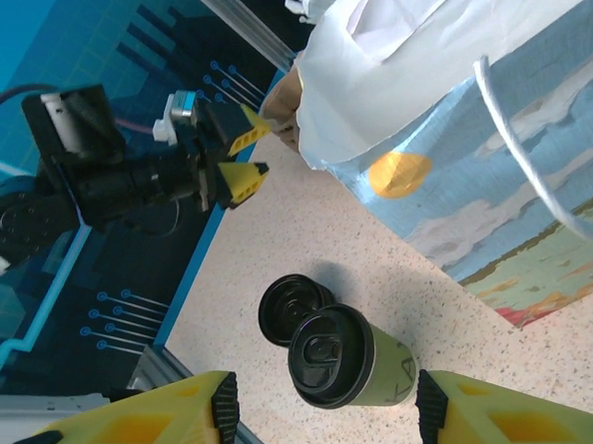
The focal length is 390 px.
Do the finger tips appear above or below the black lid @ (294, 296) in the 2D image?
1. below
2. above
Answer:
1
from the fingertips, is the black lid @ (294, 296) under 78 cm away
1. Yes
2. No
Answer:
1
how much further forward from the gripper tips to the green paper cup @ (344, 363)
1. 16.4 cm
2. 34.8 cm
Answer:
1
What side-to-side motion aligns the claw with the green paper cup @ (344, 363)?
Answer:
right by 1.7 cm
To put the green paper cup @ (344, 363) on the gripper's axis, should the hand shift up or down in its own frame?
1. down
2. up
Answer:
1
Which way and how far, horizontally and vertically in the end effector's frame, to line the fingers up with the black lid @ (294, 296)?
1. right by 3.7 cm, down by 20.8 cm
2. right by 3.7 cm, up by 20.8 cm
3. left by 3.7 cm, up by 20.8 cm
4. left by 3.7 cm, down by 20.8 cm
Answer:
4
